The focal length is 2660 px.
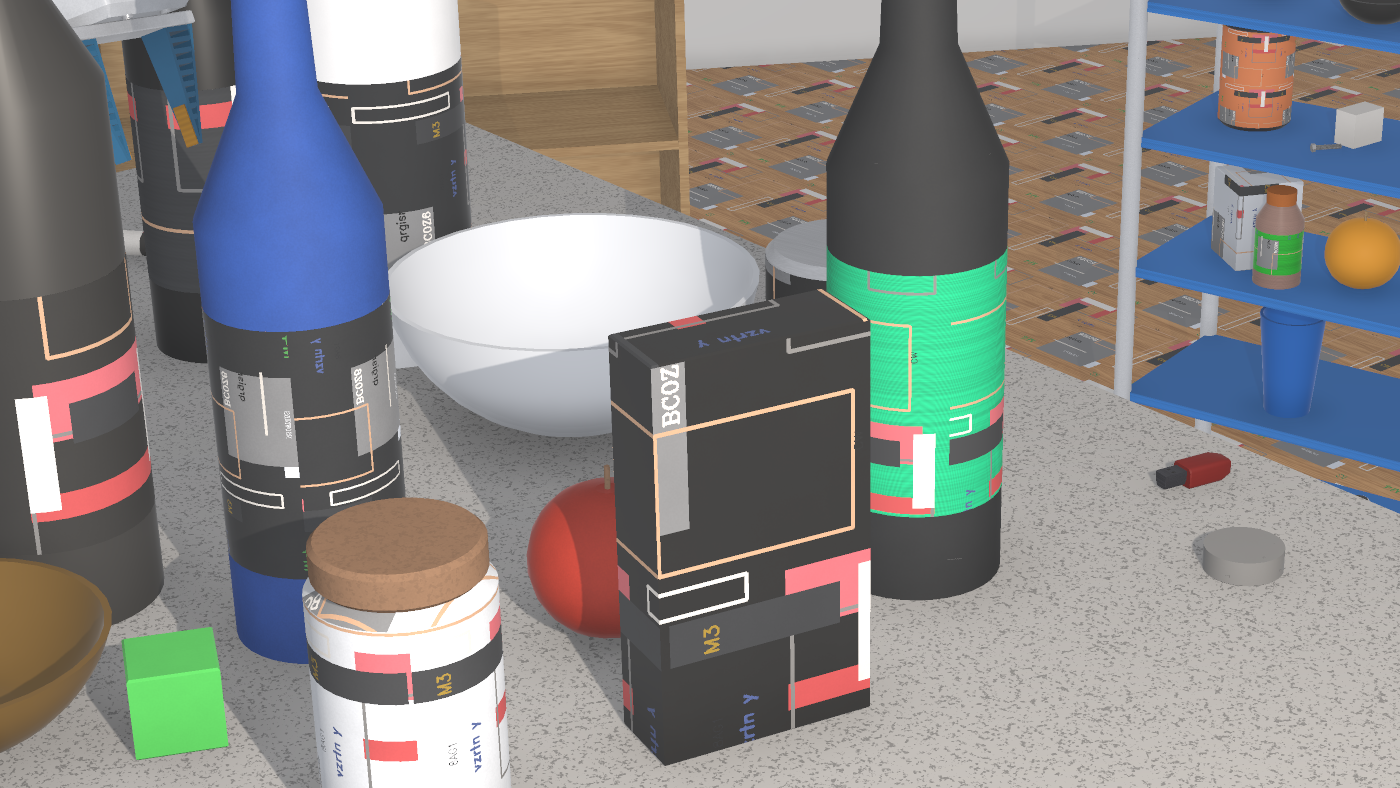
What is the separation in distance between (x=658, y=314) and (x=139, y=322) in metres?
0.295

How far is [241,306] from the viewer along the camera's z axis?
1.049 m

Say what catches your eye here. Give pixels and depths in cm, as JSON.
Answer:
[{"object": "bowl", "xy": [554, 307], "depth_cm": 140.2}, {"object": "cube", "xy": [174, 693], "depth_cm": 103.5}]

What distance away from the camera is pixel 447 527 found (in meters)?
0.952

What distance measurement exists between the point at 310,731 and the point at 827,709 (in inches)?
8.11

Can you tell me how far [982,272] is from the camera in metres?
1.097

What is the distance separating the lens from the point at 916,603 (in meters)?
1.146

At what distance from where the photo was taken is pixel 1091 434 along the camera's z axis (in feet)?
4.261

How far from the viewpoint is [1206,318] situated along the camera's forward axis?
9.668ft

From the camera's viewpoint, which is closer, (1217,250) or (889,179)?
(889,179)

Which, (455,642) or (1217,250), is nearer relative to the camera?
(455,642)

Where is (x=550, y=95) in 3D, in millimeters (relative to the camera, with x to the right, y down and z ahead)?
(-184, -367, 3275)

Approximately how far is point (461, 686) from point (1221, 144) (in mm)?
1873

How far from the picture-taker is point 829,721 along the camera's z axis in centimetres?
105.8

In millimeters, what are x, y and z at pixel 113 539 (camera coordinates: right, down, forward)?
(-250, 62, 1133)

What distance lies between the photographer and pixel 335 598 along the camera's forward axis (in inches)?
36.58

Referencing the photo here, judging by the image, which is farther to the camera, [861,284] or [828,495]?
[861,284]

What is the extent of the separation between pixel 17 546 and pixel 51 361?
0.281ft
